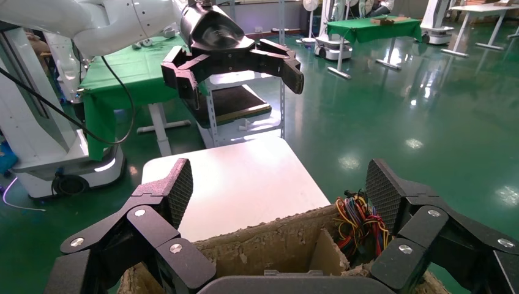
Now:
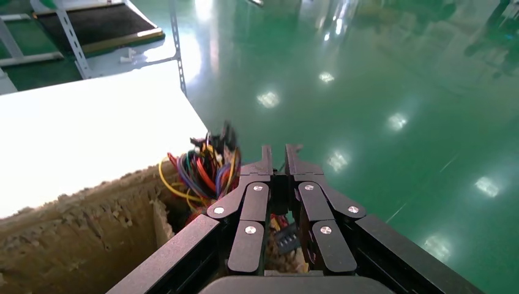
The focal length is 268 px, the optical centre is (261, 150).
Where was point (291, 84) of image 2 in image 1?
[379, 150]
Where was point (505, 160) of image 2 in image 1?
out of view
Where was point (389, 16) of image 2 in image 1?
[485, 82]
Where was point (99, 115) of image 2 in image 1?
[240, 171]
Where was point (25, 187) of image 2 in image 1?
[200, 218]
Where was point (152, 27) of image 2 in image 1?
[262, 102]
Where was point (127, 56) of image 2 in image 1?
[244, 125]
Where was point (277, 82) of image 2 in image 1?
[362, 147]
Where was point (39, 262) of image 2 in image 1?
[258, 256]
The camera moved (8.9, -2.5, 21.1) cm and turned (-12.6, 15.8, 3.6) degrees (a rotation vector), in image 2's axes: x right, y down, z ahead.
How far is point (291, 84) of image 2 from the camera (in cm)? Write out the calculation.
Match in image 1: (379, 150)
Lens distortion: small
Without the rotation = (379, 150) rotated by (12.6, -15.8, -3.6) degrees = (298, 87)
Shift in x = 298 − 291 = 7 px, too small to triangulate
Estimated depth ≈ 214.5 cm
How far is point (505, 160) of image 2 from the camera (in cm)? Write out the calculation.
Match in image 1: out of view, so can't triangulate
Estimated depth ≈ 179.1 cm
